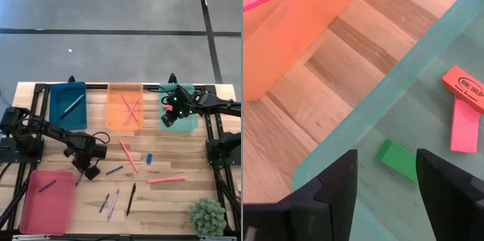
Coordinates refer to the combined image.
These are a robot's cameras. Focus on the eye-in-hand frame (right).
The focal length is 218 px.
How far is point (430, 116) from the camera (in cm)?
19.7
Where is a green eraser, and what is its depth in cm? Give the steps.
Position in the image: (397, 159)
Edges: (395, 170), (407, 149)
Apparent size = sqrt((407 - 395)^2 + (170 - 149)^2) = 24 px
Physical size ≈ 2.1 cm
Distance from the camera = focal length * physical size / apparent size = 218 * 2.1 / 24 = 19.1 cm
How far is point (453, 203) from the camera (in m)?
0.07
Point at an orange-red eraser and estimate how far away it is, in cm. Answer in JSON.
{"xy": [470, 89], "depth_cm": 18.2}
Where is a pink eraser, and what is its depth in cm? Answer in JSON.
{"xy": [464, 126], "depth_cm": 18.4}
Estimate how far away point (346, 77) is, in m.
0.21
